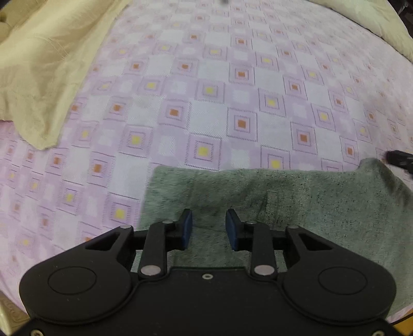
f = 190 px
between the point at (x=112, y=234) and the point at (x=345, y=232) which is further from camera
The point at (x=345, y=232)

Determine whether the point at (x=329, y=144) or the point at (x=59, y=258) is closer to the camera.
The point at (x=59, y=258)

Range to the point at (x=71, y=271)? Roughly is fine.
Roughly 2 inches

Tell me how far it is between the point at (x=88, y=213) and the point at (x=199, y=221). Roughly is fine.
Roughly 5 inches

Length of the straight line joining the point at (x=112, y=234) and the point at (x=345, y=232)? Roughly is fine.
Roughly 8 inches

If I'm looking through this camera, how far away is the point at (x=88, y=213)? Roughly is fine.
Roughly 7 inches

depth from camera for the point at (x=199, y=221)
Roughly is fine.
Roughly 6 inches

